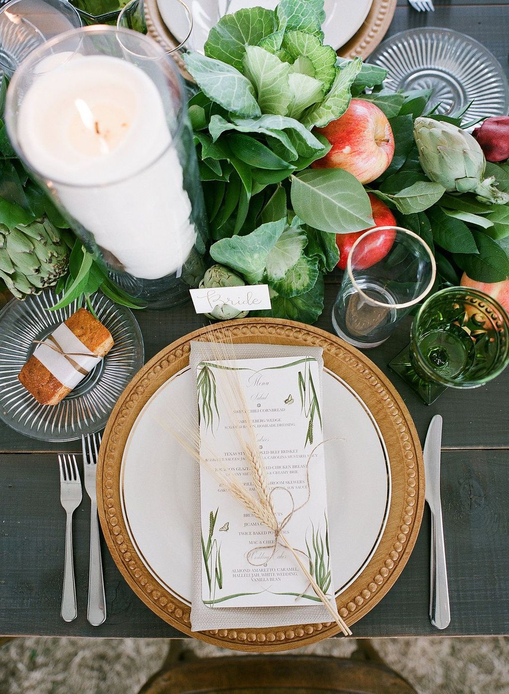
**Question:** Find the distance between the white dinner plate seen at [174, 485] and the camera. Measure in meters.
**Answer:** 0.657 m

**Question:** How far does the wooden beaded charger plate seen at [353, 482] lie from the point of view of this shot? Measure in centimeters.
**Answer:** 64.9 cm

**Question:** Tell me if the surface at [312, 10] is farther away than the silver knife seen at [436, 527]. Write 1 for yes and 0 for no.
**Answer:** 0

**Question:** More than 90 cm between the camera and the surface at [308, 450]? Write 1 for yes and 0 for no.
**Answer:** 0

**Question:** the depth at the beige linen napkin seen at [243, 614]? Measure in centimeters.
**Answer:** 61.3 cm

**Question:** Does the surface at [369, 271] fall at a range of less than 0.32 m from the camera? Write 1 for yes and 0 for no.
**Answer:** 0

